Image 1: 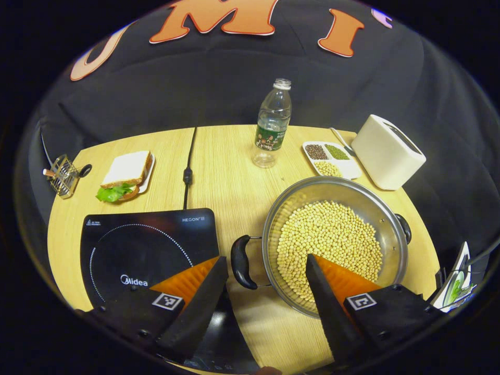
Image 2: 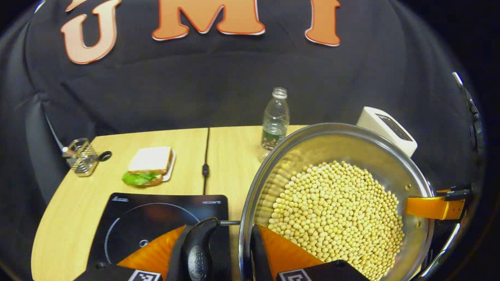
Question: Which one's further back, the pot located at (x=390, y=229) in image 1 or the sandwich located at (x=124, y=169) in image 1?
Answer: sandwich

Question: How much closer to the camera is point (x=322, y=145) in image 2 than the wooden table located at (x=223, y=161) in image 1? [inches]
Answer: 5.9

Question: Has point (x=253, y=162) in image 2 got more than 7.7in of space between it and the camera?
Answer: yes

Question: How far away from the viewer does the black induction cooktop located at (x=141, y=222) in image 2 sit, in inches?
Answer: 8.8

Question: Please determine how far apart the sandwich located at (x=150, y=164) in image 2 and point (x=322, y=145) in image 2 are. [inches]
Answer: 13.5

